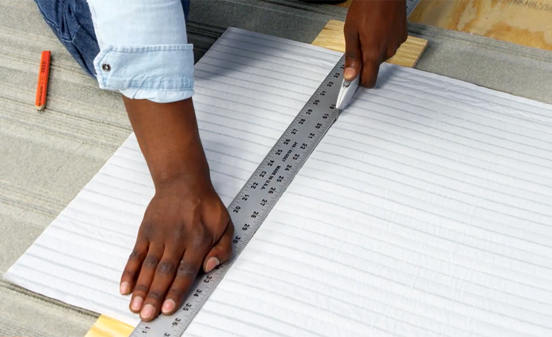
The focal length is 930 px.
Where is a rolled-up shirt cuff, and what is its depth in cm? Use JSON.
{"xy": [148, 71], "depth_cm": 123.3}
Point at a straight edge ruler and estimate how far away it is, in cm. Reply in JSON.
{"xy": [260, 197], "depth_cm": 134.7}
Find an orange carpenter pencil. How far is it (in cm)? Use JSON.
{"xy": [42, 81], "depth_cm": 155.2}
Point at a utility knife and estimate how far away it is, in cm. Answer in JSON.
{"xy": [347, 92], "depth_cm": 144.7}
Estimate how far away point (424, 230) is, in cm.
130.5
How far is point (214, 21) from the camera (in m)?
1.700
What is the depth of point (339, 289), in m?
1.241
